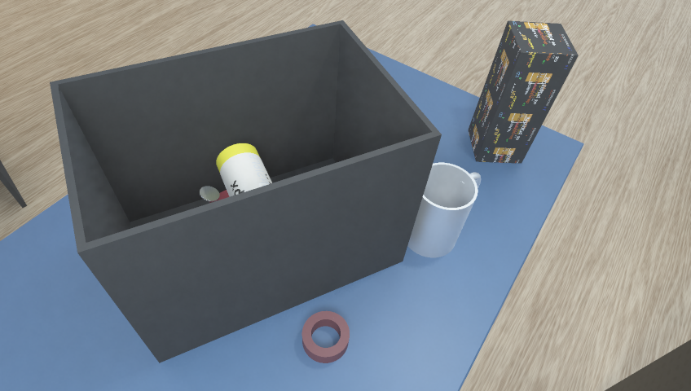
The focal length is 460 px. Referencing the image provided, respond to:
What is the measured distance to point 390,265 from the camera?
57.2cm

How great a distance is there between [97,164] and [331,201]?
10.52 inches

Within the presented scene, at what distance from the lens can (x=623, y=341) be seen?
1.307 meters

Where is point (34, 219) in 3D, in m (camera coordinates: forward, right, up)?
(0.587, -0.396, -0.031)

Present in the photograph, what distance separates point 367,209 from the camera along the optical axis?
447 millimetres

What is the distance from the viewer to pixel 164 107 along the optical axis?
1.604 feet

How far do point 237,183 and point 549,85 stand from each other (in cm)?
40.8

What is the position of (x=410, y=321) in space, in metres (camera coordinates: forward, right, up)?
(0.532, 0.075, -0.145)

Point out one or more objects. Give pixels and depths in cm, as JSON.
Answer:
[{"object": "box", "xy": [520, 90], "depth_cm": 59.3}, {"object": "mug", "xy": [441, 221], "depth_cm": 52.6}, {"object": "coin", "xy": [209, 194], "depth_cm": 53.5}]

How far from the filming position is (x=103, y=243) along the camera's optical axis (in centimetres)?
32.0

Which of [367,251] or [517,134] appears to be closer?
[367,251]

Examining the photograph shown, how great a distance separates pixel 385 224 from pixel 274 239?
0.131m

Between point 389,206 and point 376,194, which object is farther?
point 389,206

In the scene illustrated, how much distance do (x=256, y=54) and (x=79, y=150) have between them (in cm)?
19.7

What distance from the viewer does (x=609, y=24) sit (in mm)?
2405

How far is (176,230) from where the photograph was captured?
1.127 ft

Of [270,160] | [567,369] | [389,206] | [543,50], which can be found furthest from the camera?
[567,369]

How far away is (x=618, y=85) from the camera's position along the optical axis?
2.069 meters
